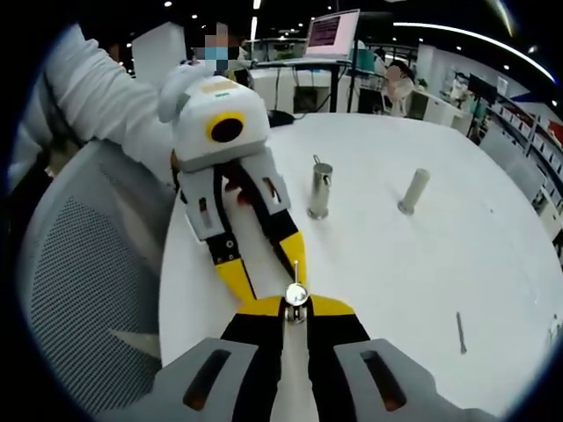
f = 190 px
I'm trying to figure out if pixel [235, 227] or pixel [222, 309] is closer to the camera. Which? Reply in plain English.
Pixel [222, 309] is in front.
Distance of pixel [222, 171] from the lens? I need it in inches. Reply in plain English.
Roughly 6.3 inches.
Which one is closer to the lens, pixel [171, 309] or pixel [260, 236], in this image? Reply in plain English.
Pixel [171, 309], I think.
